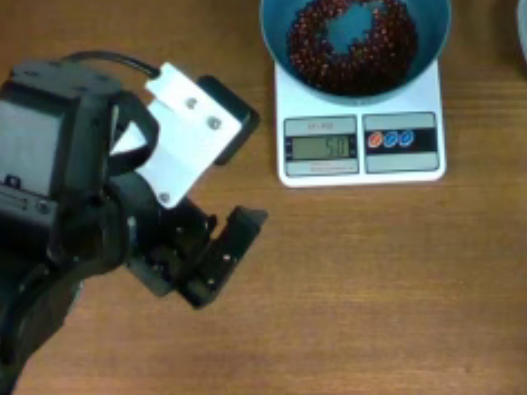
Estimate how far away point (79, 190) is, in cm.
52.7
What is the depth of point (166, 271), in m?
0.619
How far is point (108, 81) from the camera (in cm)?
53.7
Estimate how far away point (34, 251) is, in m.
0.506
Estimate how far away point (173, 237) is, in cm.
61.4
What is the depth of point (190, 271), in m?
0.636
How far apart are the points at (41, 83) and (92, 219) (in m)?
0.091
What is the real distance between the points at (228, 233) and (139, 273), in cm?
6.0
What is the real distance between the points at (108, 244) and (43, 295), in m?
0.093
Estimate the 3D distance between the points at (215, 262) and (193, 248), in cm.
2.5
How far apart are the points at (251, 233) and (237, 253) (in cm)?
1.7
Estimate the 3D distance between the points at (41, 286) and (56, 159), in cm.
6.3
